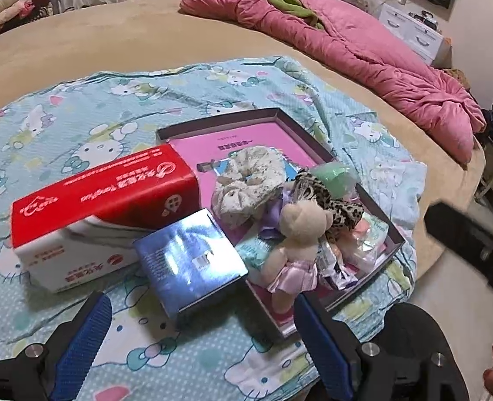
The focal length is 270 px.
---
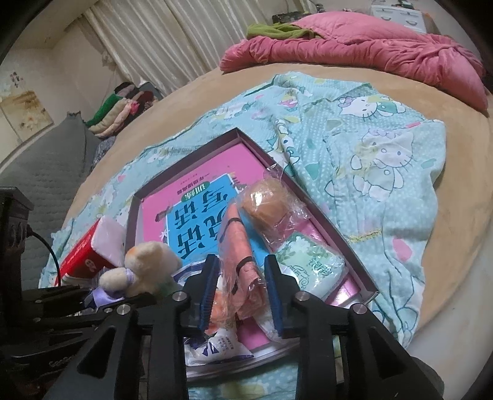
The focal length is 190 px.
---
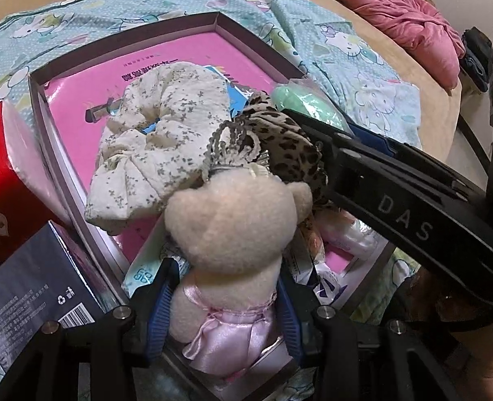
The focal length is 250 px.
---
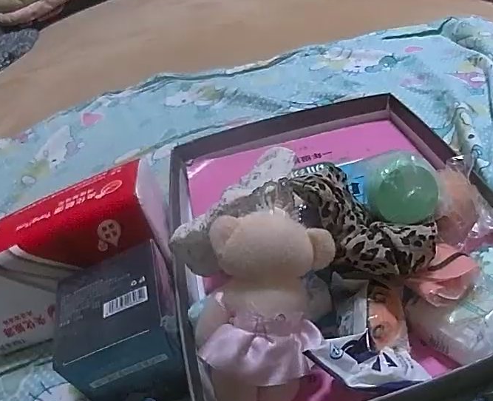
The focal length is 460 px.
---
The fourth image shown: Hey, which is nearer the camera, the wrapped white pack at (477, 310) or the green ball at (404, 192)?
wrapped white pack

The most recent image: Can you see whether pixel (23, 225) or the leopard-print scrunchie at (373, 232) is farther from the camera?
pixel (23, 225)

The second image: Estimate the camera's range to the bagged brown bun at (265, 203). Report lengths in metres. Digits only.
0.163

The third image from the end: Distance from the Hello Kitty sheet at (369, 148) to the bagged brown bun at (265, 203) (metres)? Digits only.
0.157

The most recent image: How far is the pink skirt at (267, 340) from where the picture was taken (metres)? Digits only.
0.215

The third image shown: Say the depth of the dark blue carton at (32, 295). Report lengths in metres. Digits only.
0.074

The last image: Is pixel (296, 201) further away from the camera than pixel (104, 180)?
Nope

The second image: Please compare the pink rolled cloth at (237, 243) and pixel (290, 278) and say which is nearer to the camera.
pixel (290, 278)

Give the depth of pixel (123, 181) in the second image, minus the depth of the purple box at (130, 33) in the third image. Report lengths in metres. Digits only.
0.308

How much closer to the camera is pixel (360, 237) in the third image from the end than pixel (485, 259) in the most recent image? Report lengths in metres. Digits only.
0.105

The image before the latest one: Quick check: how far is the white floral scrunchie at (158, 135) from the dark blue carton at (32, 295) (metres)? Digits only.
0.093

